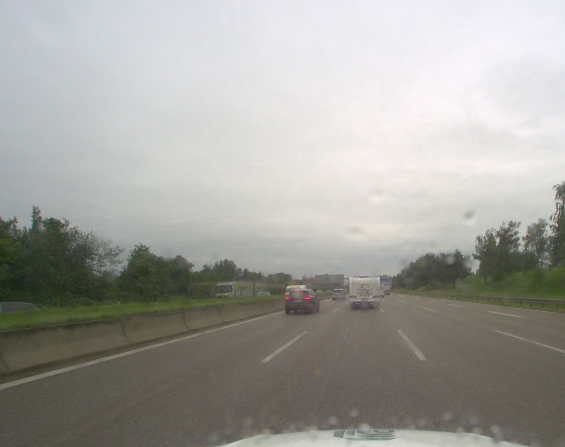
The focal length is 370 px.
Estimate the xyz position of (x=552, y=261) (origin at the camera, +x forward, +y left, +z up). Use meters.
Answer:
(40.77, -33.52, -4.19)

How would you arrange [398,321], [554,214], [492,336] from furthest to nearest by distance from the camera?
[554,214], [398,321], [492,336]

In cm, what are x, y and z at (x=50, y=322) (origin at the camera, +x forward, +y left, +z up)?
(921, 494, -224)

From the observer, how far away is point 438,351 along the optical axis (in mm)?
8255

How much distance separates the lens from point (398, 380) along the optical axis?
19.0ft

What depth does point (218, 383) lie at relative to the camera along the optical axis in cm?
626

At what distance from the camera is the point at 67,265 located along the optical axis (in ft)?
183

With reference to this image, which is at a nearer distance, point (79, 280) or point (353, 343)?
point (353, 343)

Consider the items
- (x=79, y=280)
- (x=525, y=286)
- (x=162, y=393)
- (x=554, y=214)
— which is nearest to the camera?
(x=162, y=393)

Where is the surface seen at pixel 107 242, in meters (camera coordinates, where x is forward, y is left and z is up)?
(60.28, 23.99, -3.25)

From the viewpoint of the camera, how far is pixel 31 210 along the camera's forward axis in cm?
5444

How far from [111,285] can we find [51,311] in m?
50.6

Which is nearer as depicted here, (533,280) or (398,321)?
(398,321)

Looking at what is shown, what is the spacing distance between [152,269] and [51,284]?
20.2 m

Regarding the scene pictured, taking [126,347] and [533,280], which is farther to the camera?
[533,280]

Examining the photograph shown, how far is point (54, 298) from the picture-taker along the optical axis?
165ft

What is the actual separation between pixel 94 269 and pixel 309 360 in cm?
6010

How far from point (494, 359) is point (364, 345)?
358cm

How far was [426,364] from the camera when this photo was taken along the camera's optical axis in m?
6.76

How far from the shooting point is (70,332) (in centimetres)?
945

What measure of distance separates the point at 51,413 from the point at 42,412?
4.5 inches

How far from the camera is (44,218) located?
182 feet

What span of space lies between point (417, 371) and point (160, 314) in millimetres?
9371
